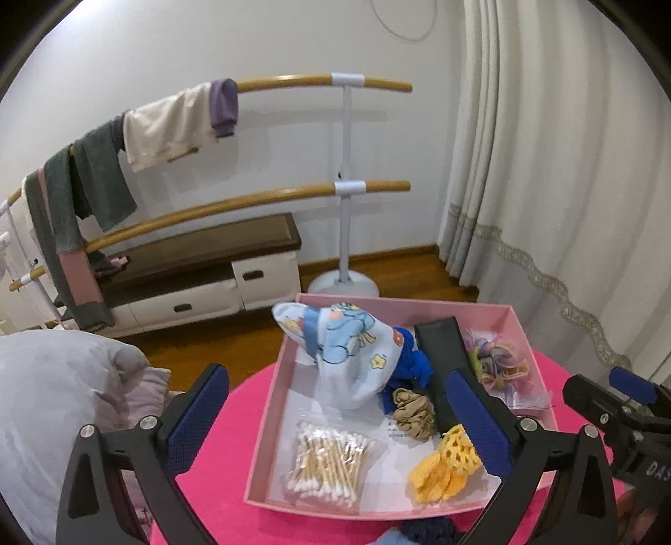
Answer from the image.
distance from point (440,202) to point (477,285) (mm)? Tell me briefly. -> ~601mm
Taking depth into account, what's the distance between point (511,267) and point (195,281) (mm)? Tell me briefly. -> Just about 1545mm.
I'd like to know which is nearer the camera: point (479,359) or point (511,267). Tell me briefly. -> Point (479,359) sits closer.
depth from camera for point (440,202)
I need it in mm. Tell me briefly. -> Point (440,202) sits about 1584mm away.
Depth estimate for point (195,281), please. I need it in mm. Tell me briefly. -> Depth: 1080mm.
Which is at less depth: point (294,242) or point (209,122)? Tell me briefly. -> Point (209,122) is nearer.
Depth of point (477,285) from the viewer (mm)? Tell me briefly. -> It's 1453mm away.
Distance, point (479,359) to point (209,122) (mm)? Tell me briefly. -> Close to 999mm.
